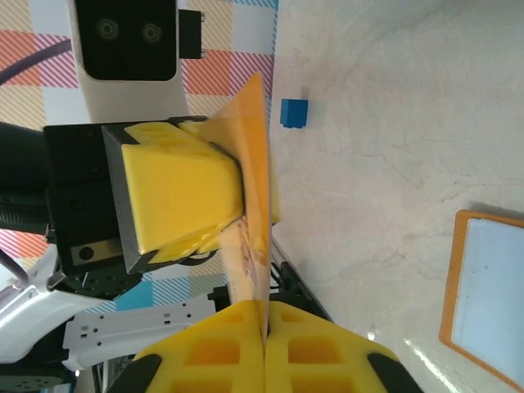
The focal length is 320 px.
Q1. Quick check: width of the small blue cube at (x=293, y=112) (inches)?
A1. Close to 1.6 inches.

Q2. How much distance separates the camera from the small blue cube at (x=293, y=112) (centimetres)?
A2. I'd estimate 48.7 centimetres.

